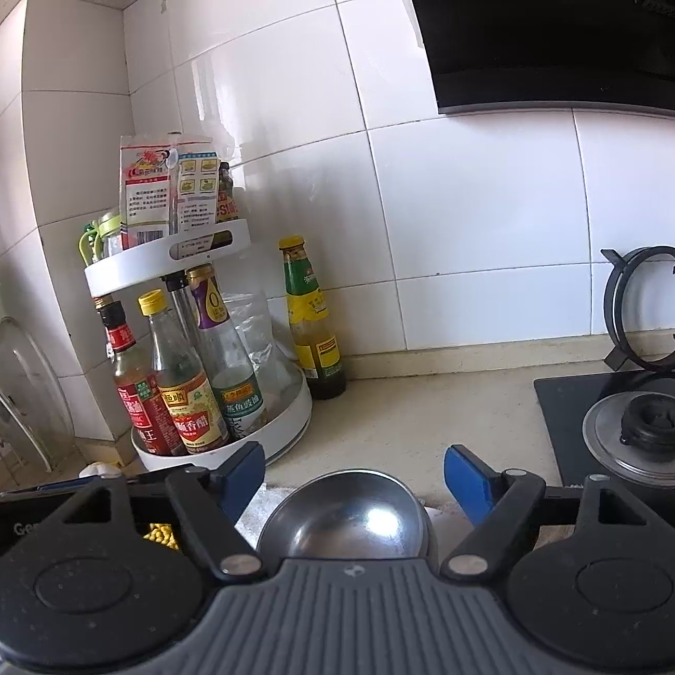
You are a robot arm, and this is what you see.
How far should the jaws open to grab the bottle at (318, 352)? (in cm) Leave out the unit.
6.2

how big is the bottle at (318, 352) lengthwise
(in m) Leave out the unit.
0.266

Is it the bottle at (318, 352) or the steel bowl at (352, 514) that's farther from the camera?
bottle

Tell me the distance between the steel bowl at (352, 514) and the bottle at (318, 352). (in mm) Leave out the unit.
378

